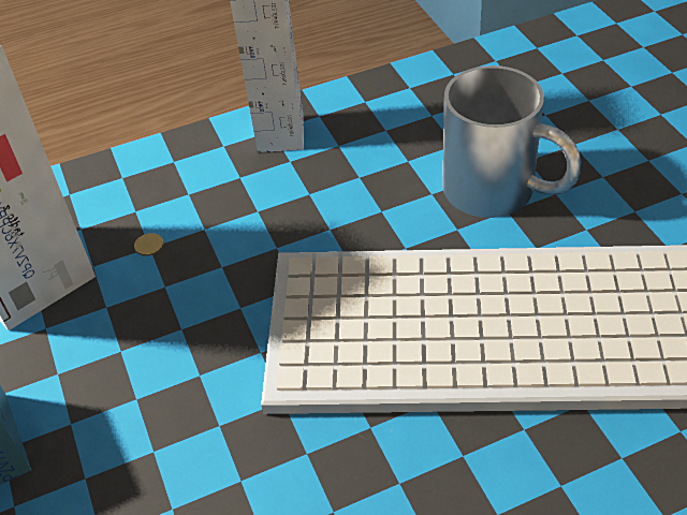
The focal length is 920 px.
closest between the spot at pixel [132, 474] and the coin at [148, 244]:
spot at pixel [132, 474]
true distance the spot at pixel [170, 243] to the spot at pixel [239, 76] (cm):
148
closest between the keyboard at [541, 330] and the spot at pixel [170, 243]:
keyboard at [541, 330]
